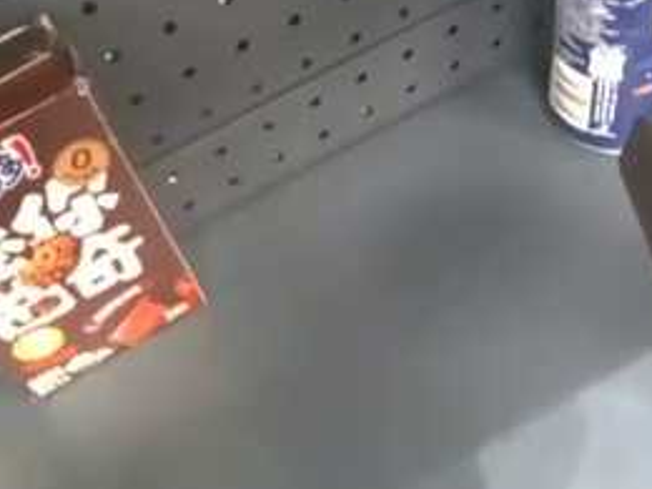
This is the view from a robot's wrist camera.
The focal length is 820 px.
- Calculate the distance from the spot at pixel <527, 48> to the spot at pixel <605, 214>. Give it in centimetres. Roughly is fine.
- 10 centimetres.
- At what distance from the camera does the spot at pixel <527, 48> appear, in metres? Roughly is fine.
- 0.43 metres.
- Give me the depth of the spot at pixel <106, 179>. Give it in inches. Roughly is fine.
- 11 inches.
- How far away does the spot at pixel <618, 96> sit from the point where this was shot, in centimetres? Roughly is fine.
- 35 centimetres.
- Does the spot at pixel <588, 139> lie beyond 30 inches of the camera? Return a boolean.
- False
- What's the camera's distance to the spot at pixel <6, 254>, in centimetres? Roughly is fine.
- 29 centimetres.
